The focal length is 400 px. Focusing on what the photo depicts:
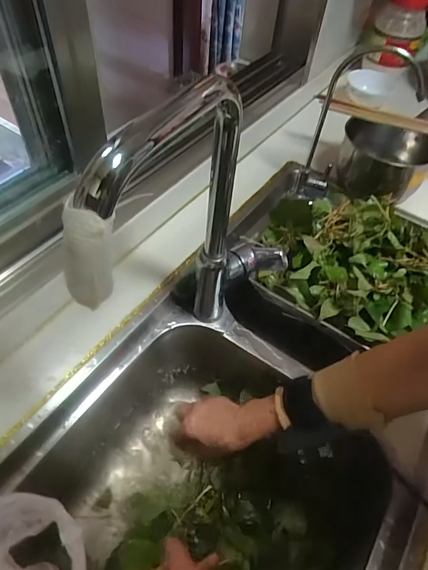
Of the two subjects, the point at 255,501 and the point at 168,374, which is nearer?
the point at 255,501

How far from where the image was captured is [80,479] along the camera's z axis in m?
0.554

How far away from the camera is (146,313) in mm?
544

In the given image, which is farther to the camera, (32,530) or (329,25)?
(329,25)

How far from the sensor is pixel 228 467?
55.8 centimetres

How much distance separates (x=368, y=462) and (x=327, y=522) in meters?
0.091

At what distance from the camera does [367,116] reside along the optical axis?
27.79 inches

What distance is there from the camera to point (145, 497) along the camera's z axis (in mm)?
538

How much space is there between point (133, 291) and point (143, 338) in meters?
0.074

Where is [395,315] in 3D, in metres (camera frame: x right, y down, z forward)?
(0.258, 0.044, 0.569)

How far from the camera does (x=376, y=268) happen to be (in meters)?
0.578

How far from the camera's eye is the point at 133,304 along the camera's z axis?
578mm

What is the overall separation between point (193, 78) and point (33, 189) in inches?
16.22

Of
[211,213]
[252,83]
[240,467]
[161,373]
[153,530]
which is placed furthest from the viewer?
[252,83]

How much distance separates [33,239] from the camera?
479 millimetres

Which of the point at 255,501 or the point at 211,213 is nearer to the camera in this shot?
the point at 211,213

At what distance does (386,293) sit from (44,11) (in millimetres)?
517

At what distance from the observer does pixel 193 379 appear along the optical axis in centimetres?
64.5

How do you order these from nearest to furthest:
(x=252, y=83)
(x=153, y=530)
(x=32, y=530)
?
(x=32, y=530) → (x=153, y=530) → (x=252, y=83)

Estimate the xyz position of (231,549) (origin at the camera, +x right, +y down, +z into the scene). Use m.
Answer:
(0.020, 0.313, 0.473)

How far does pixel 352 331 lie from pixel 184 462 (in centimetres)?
29.5

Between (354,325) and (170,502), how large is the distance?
346 millimetres

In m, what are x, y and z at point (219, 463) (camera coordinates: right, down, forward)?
(0.008, 0.250, 0.559)
